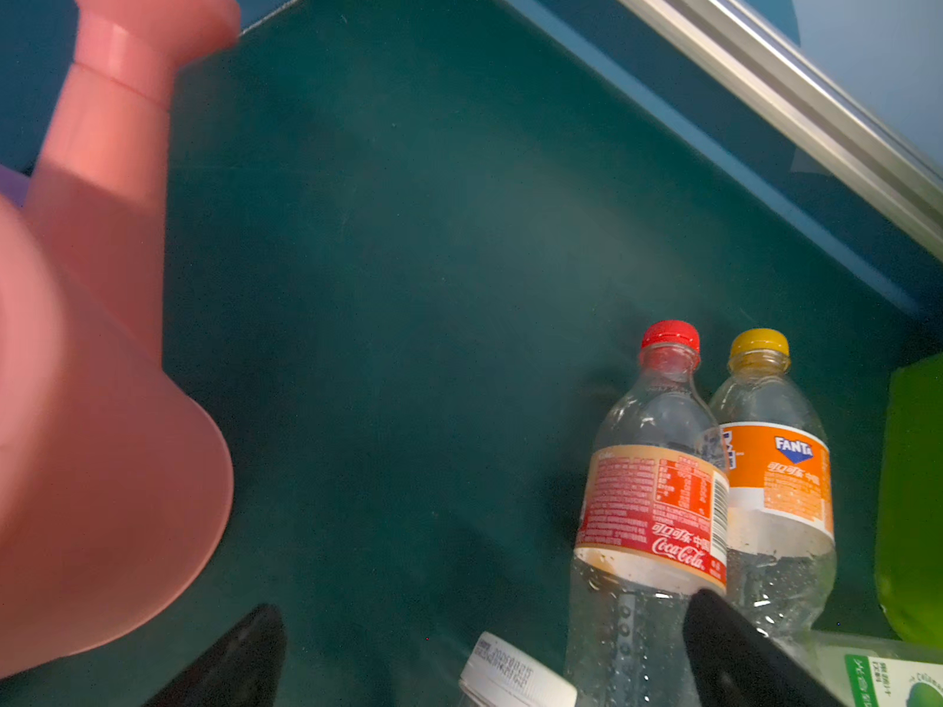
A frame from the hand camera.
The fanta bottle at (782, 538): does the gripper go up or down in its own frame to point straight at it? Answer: down
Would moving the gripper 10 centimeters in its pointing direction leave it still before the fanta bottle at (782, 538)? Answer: nope
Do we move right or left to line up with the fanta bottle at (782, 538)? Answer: right
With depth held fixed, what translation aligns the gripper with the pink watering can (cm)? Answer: left: 6.8 centimeters and up: 4.3 centimeters
